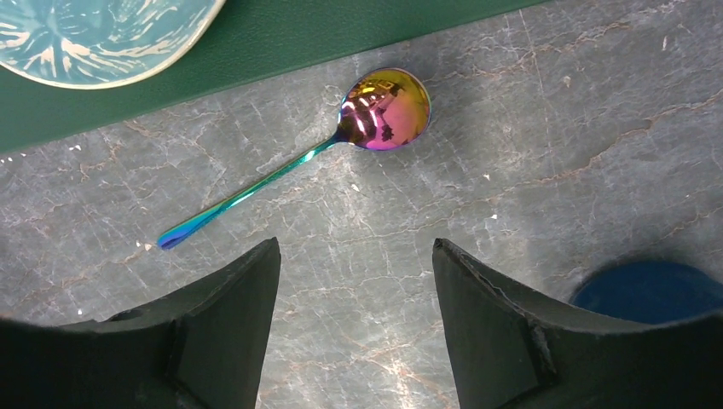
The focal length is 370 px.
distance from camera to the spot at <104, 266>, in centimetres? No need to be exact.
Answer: 28 centimetres
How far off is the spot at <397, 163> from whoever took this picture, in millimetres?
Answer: 205 millimetres
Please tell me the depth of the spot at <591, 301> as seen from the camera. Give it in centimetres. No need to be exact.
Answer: 20 centimetres
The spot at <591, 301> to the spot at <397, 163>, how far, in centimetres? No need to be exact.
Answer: 13 centimetres
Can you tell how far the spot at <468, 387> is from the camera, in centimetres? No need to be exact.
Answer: 10 centimetres
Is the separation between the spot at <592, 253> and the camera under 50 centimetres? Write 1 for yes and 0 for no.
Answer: 1
